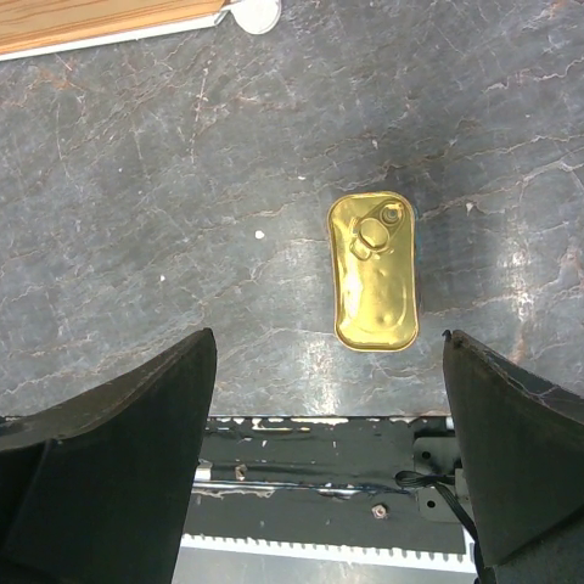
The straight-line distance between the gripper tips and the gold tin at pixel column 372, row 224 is 6.4 in.
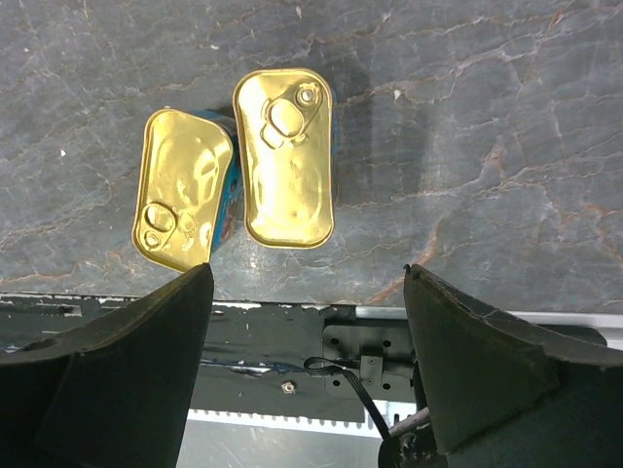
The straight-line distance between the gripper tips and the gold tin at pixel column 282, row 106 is 4.1 in.
